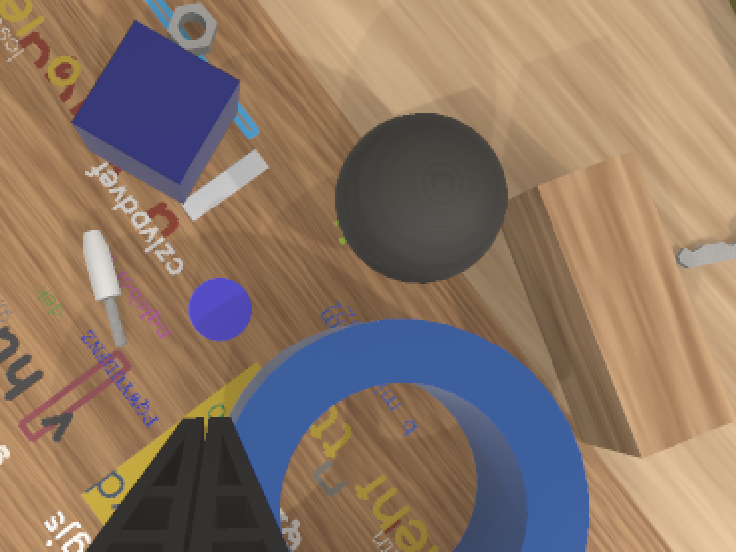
Q1. From where this photo was taken, how far away is the plug at 104,280?
Options: 27.5 cm | 42.4 cm
A1. 27.5 cm

Q2. Depth of the point at 598,447 from the viewer?
Options: 327.1 cm | 31.3 cm | 68.5 cm | 149.7 cm
A2. 31.3 cm

Q3. Between the nut at 199,16 and the block at 157,112, what's closest to the camera?
Options: the block | the nut
A3. the block

Q4. does the camera sit more than 55 cm from the point at 639,199
Options: Yes | No
A4. No

Q5. In this picture, how far from the camera is the cap at 221,308?
Options: 76.3 cm | 15.6 cm | 45.0 cm | 26.5 cm
A5. 26.5 cm

Q6. What's the depth of the point at 615,261 in this frame?
Options: 27.5 cm | 16.5 cm | 45.9 cm | 9.9 cm
A6. 27.5 cm

Q7. I'd like the distance from the camera to the ball at 421,197.
Options: 10.6 cm | 38.4 cm | 16.3 cm | 25.0 cm
A7. 25.0 cm

Q8. Measure the straight-line distance from the plug at 104,280 to the point at 381,8.
Options: 14.5 cm | 42.1 cm | 24.7 cm | 8.5 cm
A8. 14.5 cm

